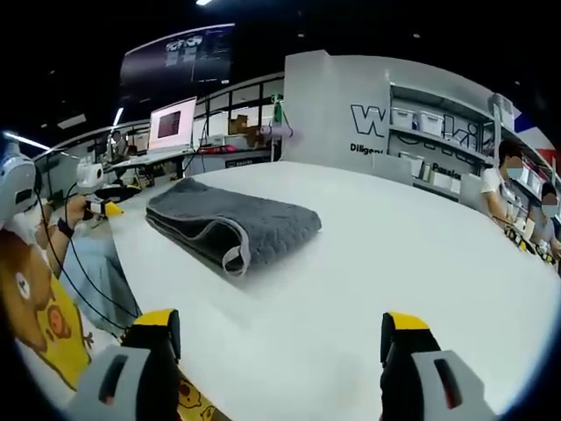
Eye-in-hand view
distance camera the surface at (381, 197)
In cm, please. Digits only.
57.6
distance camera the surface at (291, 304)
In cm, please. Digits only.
17.8
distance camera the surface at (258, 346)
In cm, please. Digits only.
13.2
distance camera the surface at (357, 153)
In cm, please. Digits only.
244.6
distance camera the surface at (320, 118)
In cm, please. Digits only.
247.1
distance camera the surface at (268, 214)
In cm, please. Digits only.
27.4
